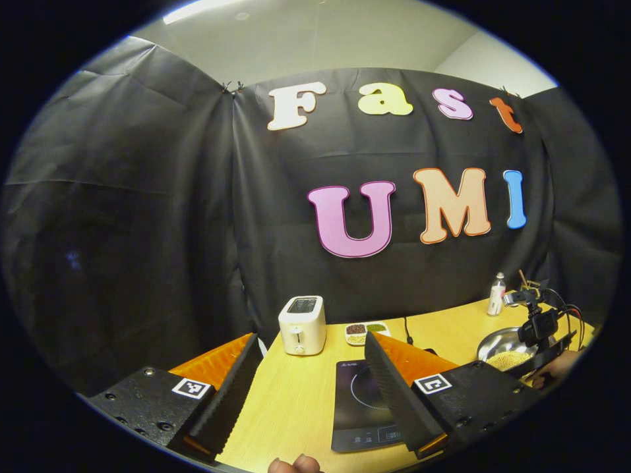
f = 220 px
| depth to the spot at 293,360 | 54.0 cm |
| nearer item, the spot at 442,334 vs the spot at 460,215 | the spot at 442,334 |
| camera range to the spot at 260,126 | 79.5 cm |
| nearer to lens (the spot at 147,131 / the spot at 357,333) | the spot at 147,131 |
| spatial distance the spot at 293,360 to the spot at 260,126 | 103.8 cm |
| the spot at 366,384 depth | 35.0 cm |
